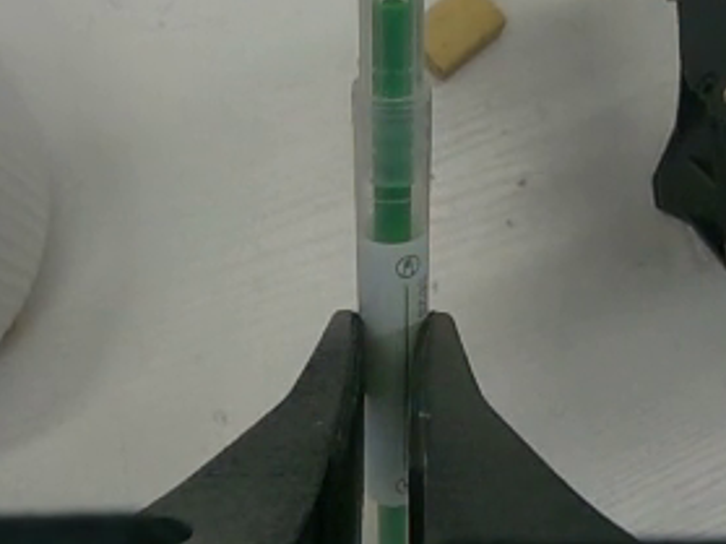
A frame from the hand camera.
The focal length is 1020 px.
I'd like the distance from the camera to the white holder at (16, 235). Use a full sentence.
From where the picture was taken, the white holder at (16, 235) is about 303 mm away.
What's the z-distance of the spot at (97, 121) from the camera? Use a full sentence.
Judging by eye, the spot at (97, 121) is 370 mm from the camera.
Quick one: depth of the green pen at (391, 139)? Use a full sentence.
Judging by eye, the green pen at (391, 139) is 119 mm from the camera.
what is distance of the spot at (506, 141) to the camera
Use a full sentence.
The image puts the spot at (506, 141) at a depth of 371 mm.
quick q: the spot at (555, 66) under 500 mm from the cam?
Yes.
What's the camera depth reading for the spot at (688, 264)? Use a full sentence.
Along the camera's viewing axis, the spot at (688, 264) is 364 mm out.
How far into the scene is the spot at (37, 347), counting from the camera? Use a full sentence.
The z-distance from the camera to the spot at (37, 347) is 358 mm.
